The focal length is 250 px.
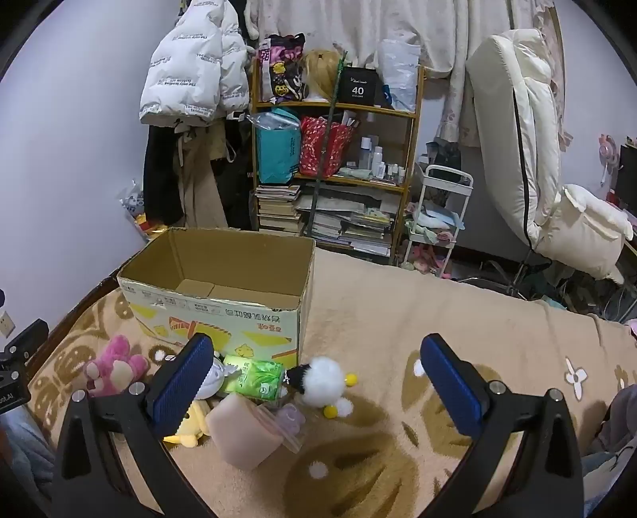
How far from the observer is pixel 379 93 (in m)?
0.804

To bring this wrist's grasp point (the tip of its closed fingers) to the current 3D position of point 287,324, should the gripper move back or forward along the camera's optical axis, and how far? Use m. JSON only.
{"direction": "forward", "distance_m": 0.111}

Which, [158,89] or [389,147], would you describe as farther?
[389,147]

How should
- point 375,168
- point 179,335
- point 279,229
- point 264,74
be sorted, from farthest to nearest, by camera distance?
point 279,229 > point 375,168 > point 264,74 > point 179,335

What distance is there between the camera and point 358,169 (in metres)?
1.014

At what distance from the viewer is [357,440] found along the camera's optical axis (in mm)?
220

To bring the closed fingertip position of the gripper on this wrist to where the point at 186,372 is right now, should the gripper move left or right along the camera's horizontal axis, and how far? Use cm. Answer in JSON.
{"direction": "left", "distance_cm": 5.0}

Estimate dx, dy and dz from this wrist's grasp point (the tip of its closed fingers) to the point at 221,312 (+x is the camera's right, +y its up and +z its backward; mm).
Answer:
(-101, -13, -108)

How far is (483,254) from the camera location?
1.247 meters

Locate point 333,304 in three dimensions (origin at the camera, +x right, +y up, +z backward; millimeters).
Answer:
(25, -65, -397)

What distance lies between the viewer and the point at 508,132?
0.514 m

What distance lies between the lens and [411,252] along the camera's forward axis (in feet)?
3.678

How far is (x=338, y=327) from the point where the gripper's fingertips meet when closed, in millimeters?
237

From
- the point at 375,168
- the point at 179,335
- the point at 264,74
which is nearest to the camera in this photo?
the point at 179,335

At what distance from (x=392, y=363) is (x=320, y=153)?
875 mm

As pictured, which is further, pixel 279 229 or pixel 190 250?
pixel 279 229

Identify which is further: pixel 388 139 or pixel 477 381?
pixel 388 139

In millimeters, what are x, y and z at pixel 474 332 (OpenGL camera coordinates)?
(271, -118, -350)

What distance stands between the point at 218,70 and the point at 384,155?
2.788 ft

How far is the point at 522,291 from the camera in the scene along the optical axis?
0.918 metres

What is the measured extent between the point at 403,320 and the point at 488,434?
345 millimetres

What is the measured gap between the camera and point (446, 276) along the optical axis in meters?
1.104

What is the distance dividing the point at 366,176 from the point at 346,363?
2.818ft

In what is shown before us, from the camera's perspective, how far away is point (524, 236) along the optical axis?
1.930 feet

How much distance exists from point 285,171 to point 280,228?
284 mm

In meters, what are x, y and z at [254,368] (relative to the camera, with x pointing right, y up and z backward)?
(-0.073, -0.121, -0.261)

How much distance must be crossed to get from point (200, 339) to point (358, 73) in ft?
3.410
